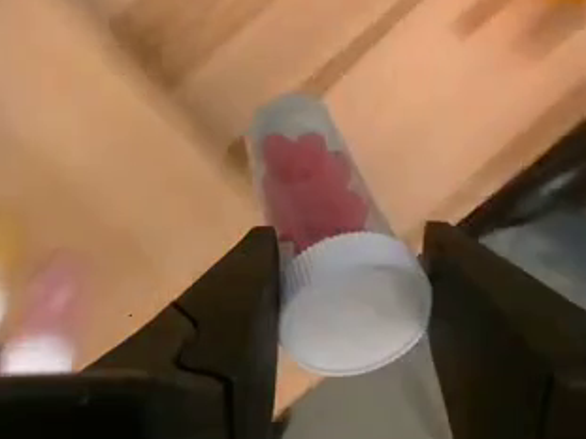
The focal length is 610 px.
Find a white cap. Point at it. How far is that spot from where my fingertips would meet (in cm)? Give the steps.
Where the fingertips would meet: at (345, 255), depth ≈ 11.0 cm
White cap: at (355, 283), depth ≈ 9.4 cm
Forward = object depth - fingertip depth = 9.4 - 11.0 = -1.6 cm
Right of the fingertips ≈ 0.0 cm
Down from the fingertips ≈ 0.2 cm
Distance = √(forward² + right² + down²) = √((-1.6)² + 0.0² + 0.2²) = 1.6 cm
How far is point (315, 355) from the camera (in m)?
0.10
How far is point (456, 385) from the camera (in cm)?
8.8
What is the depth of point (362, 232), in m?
0.10
